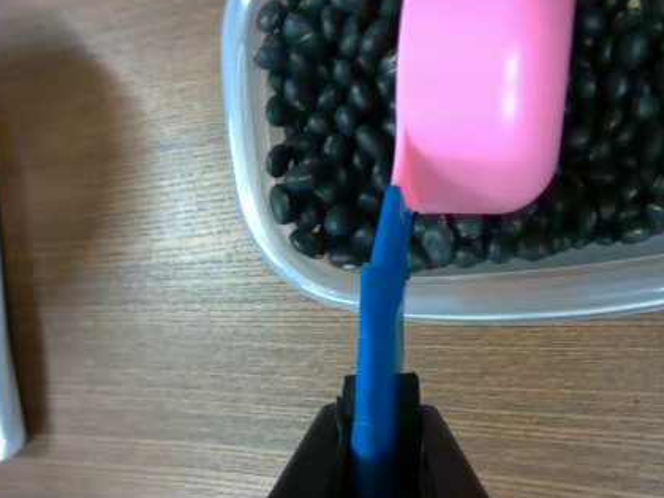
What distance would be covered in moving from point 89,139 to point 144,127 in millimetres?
32

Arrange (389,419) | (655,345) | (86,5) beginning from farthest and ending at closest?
(86,5) → (655,345) → (389,419)

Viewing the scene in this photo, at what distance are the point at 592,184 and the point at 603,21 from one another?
0.050 m

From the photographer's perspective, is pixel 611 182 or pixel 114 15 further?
pixel 114 15

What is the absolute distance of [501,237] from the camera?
0.146 metres

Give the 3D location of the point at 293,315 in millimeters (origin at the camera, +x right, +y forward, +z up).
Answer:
(-16, 223, -28)

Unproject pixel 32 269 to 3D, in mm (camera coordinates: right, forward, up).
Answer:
(-150, 274, -10)

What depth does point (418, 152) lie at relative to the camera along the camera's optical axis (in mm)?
120

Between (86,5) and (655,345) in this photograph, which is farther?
(86,5)

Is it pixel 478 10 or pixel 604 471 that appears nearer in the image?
pixel 478 10

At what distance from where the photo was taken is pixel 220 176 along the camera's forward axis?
0.766ft

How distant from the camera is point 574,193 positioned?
14.8cm

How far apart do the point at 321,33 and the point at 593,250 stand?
0.331 feet

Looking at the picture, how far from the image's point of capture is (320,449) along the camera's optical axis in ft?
0.244

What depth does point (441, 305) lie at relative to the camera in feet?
0.432

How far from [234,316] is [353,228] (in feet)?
0.355

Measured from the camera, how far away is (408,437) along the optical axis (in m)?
0.079

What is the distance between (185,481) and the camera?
245 millimetres

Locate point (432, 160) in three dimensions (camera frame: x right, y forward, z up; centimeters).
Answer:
(2.4, 12.1, 2.1)

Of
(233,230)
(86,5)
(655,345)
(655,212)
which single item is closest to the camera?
(655,212)

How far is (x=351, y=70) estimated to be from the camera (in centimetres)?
14.0

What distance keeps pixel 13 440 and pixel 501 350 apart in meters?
0.237

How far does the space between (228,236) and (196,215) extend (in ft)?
0.061
